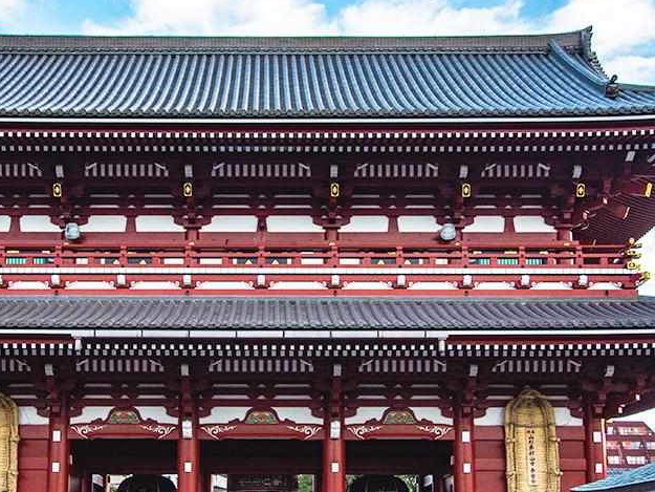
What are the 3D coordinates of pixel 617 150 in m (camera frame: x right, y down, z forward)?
(7.18, -2.34, 25.25)

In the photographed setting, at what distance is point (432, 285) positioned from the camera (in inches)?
1001

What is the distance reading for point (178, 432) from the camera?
24242 mm

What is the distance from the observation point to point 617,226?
30070 millimetres

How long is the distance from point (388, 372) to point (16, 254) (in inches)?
394

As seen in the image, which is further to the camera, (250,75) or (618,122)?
(250,75)

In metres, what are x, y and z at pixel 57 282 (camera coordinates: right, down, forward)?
(-6.86, 0.92, 24.68)

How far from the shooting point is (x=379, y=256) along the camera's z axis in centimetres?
2561

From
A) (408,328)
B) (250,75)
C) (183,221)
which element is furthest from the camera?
(250,75)

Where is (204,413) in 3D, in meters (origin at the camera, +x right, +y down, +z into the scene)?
(-3.07, 4.21, 24.50)

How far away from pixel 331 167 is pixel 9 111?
26.2ft

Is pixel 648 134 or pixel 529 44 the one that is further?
pixel 529 44

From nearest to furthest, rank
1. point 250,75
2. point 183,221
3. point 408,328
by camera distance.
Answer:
point 408,328
point 183,221
point 250,75

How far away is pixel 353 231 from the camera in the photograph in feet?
86.6

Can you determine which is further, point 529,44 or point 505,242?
point 529,44

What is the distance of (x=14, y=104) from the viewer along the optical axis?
2740 cm

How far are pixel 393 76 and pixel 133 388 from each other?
14410 mm

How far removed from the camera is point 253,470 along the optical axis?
27371 millimetres

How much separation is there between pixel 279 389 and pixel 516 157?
8351 mm

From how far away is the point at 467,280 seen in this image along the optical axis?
25.4 meters

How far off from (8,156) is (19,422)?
6.67 m

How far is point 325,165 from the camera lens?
25.4 metres

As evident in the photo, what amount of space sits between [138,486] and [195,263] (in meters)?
6.67
